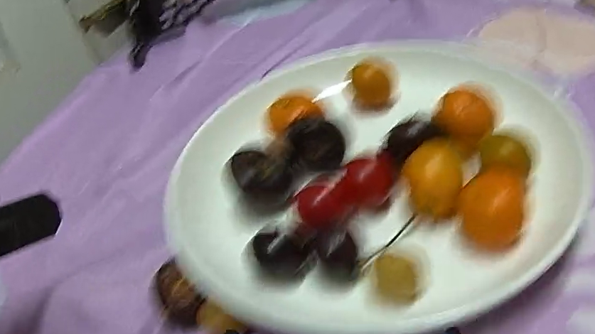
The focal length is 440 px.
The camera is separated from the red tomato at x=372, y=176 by 24 centimeters.
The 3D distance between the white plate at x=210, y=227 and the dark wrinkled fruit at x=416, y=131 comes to 13 centimeters.
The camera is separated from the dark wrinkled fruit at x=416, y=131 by 24 centimeters.
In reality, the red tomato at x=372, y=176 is 3 centimeters wide.
